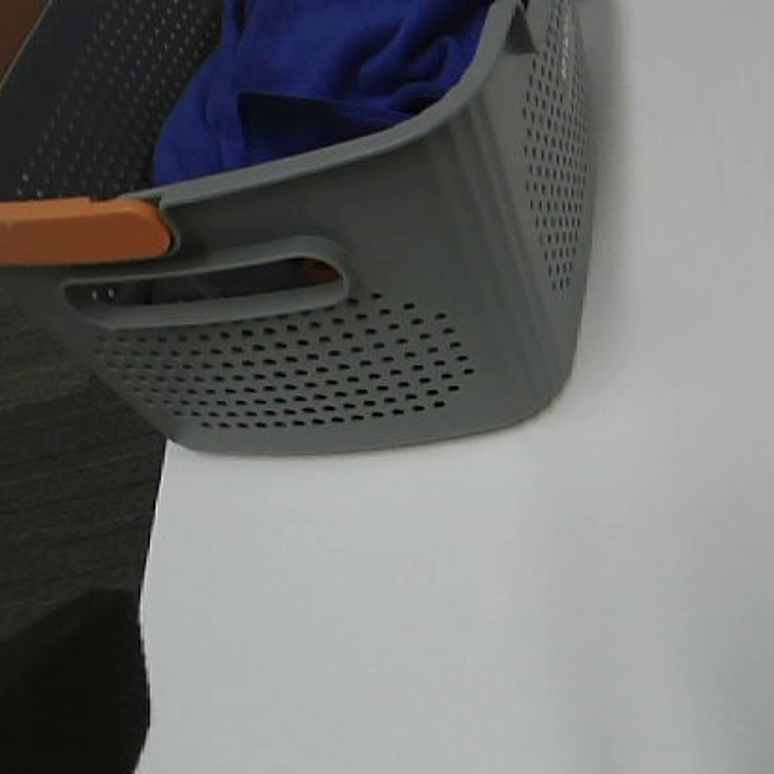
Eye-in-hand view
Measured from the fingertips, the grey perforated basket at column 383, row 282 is 258 mm away.
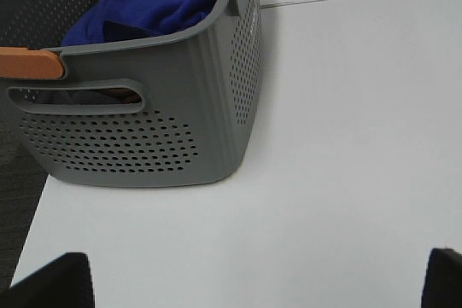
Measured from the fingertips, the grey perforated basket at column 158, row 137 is 297 mm away.
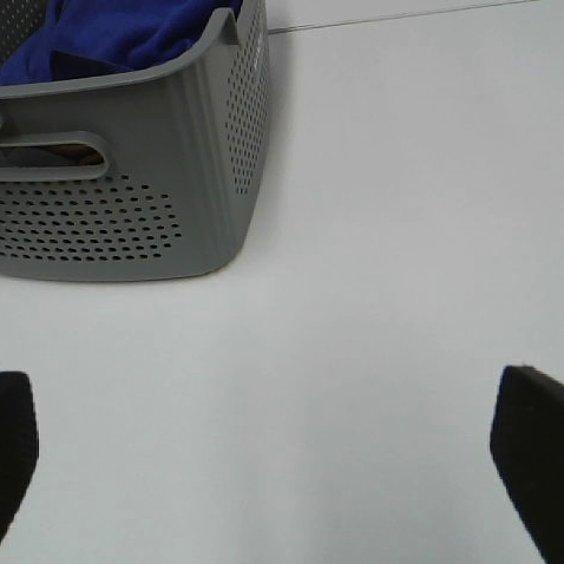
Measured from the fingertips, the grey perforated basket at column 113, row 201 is 291 mm away.
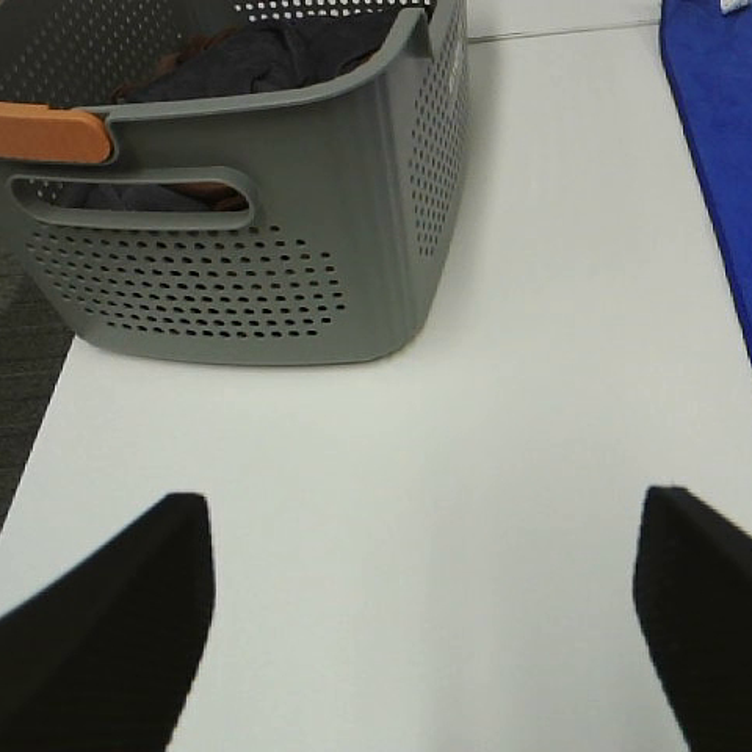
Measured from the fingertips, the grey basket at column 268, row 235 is 278 mm away.
